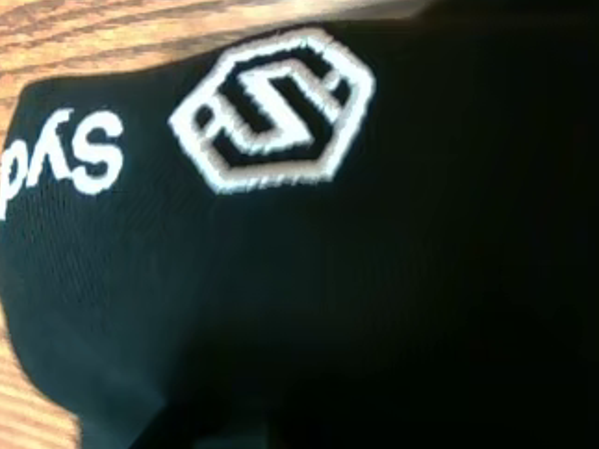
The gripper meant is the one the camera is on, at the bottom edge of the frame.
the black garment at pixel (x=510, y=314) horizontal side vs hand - right
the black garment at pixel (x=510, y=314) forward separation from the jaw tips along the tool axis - 16 mm
